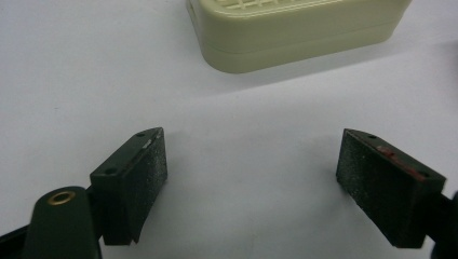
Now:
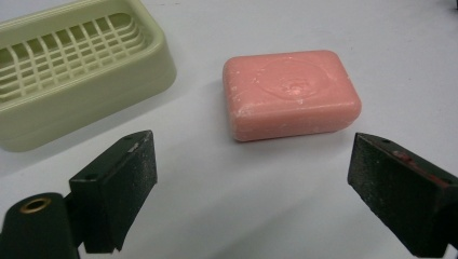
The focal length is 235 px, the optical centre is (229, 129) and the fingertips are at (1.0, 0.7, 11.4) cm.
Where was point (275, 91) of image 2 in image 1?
out of view
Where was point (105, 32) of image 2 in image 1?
out of view
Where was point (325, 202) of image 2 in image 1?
out of view
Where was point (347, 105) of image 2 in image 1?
out of view
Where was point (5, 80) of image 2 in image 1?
out of view
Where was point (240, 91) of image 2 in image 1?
out of view
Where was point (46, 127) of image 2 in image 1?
[271, 50]
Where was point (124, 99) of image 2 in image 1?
[346, 40]
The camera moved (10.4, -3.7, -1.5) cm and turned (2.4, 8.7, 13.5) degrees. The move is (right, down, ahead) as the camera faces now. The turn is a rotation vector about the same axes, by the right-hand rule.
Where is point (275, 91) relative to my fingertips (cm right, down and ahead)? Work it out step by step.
Same point in image 1: out of view, so can't triangulate
Depth ≈ 13.4 cm
Right of the camera = (x - centre x) * depth / focal length = (275 - 229) * 13.4 / 235 = 2.6 cm
Down from the camera = (y - centre y) * depth / focal length = (91 - 129) * 13.4 / 235 = -2.2 cm
From the fingertips = (right, down, depth) - fingertips = (2.6, -2.2, 13.4) - (1.0, 0.7, 11.4) = (1.6, -2.9, 2.0) cm
If I closed now, would that point be between the fingertips? no
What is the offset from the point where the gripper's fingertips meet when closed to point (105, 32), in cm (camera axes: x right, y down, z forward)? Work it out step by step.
Same point in image 1: out of view, so can't triangulate
Depth ≈ 18.7 cm
Right of the camera = (x - centre x) * depth / focal length = (105 - 229) * 18.7 / 235 = -9.9 cm
Down from the camera = (y - centre y) * depth / focal length = (32 - 129) * 18.7 / 235 = -7.7 cm
From the fingertips = (right, down, depth) - fingertips = (-9.9, -7.7, 18.7) - (1.0, 0.7, 11.4) = (-10.9, -8.4, 7.3) cm
If I closed now, would that point be between the fingertips? no
